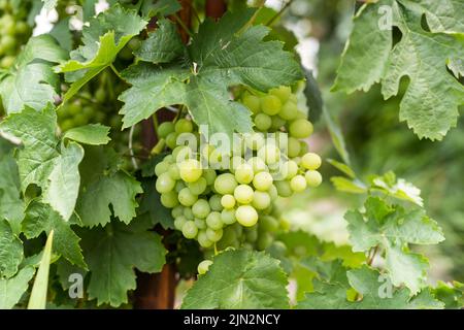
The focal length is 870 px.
distance from the grape bunch at (237,173) to the green leaf at (239,283) is roughly 0.082m
The estimated depth of the surface at (421,96) from the camera is 0.647m.
The green leaf at (239,283) is at a depth of 0.651m.
The segment joining the surface at (61,172) and the vine leaf at (208,73) has a length of 0.131m.
In this image, the depth of the grape bunch at (237,173) is roughly 0.647m.
Between the surface at (421,96) and the surface at (114,14), the distance is 0.234m.
The image puts the surface at (61,172) at a depth of 0.616m.
The depth of the vine leaf at (208,73) is 0.648m.
